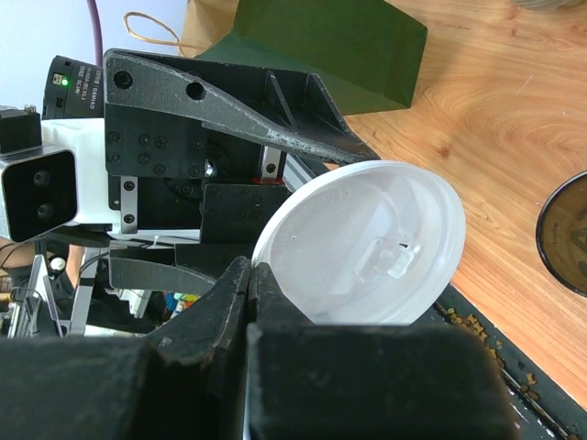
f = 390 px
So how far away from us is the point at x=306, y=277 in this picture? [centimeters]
16.4 centimeters

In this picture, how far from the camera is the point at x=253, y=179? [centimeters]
23.7 centimeters

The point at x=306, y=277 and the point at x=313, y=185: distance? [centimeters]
4.4 centimeters

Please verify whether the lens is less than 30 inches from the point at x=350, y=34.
yes

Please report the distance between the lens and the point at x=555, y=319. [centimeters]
35.9 centimeters

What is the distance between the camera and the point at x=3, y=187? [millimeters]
165 millimeters

